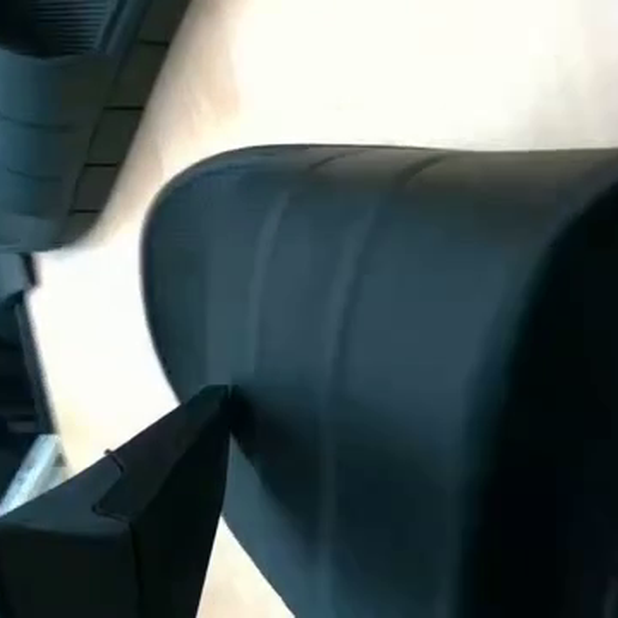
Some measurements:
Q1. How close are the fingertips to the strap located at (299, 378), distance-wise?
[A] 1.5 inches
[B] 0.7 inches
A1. [B] 0.7 inches

